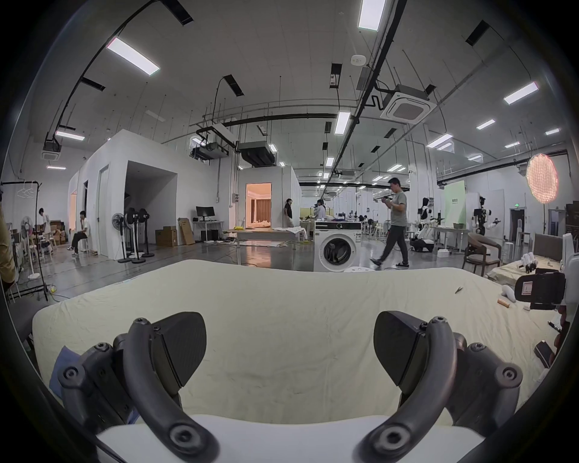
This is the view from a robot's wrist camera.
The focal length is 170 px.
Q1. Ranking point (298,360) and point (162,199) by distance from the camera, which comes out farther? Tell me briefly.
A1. Point (162,199) is the more distant one.

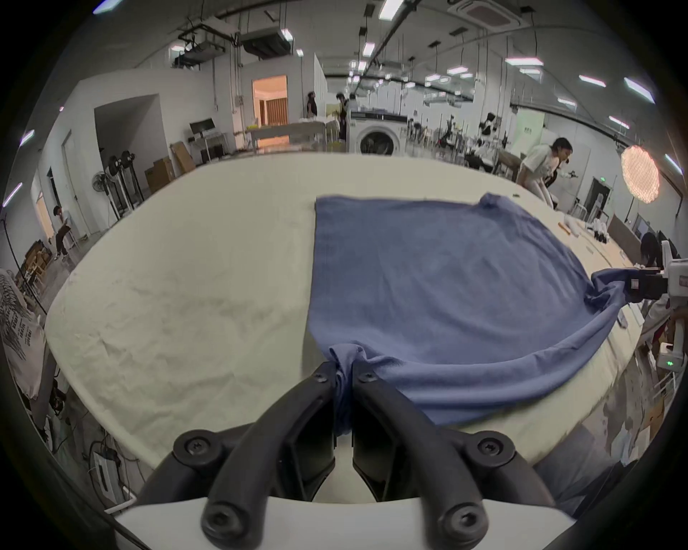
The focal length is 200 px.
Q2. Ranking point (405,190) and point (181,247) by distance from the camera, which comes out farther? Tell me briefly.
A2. Point (405,190) is the more distant one.

